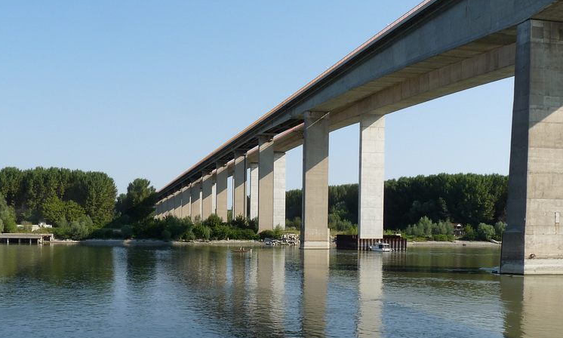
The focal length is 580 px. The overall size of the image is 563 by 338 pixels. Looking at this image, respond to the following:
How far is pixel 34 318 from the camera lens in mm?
16991

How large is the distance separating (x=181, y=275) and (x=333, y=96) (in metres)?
25.7

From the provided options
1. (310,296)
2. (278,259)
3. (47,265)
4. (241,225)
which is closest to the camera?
(310,296)

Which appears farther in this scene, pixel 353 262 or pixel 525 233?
pixel 353 262

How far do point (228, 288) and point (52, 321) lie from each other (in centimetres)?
970

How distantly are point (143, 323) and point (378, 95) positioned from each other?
4050 cm

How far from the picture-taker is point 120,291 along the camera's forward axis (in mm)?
23714

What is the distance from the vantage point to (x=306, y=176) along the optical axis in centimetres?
5868

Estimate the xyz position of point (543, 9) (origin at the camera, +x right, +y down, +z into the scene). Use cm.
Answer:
(1224, -745, 2805)

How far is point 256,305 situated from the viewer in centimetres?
1991

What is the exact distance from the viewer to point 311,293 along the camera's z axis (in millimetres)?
23556

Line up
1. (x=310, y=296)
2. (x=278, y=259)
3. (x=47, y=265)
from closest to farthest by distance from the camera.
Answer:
(x=310, y=296), (x=47, y=265), (x=278, y=259)

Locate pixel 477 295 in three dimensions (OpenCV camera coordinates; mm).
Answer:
(7724, 5007, 23160)

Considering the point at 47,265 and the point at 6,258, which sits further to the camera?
the point at 6,258

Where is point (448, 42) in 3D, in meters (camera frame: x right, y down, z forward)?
(9.89, -7.48, 35.20)

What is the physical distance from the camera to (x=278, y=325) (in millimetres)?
16084

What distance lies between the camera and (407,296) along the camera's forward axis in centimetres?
2264

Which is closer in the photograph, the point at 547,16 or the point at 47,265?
the point at 547,16

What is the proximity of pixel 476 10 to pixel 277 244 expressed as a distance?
1633 inches

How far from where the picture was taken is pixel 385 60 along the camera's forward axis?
141 ft

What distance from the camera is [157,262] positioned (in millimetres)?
40763

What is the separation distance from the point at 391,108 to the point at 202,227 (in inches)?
1248

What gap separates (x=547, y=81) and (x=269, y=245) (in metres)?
42.8
